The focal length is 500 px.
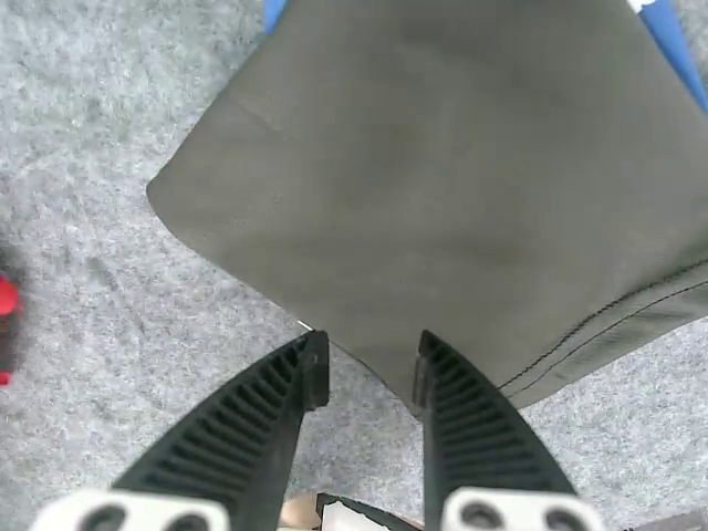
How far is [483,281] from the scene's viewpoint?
0.18 m

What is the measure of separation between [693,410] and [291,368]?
22.6 cm

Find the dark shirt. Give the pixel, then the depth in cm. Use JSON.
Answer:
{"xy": [443, 188], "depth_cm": 16.6}

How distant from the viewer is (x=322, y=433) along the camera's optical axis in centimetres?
26.0

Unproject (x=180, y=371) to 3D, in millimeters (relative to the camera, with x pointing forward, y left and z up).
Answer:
(248, 83, -54)

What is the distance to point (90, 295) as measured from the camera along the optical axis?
0.764ft

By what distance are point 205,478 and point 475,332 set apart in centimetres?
12.5

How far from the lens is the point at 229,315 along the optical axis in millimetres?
235

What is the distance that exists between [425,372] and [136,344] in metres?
0.17

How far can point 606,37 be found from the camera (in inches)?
5.99

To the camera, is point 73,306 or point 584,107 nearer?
point 584,107

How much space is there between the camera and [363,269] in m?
0.17

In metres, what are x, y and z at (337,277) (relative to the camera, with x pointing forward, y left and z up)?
(0.172, 0.004, -0.006)

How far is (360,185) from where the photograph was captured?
16.1 centimetres

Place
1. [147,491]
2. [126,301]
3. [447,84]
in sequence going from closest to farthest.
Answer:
1. [147,491]
2. [447,84]
3. [126,301]

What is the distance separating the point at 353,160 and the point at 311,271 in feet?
0.13

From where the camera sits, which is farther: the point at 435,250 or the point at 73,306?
the point at 73,306

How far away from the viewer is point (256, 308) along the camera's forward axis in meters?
0.23
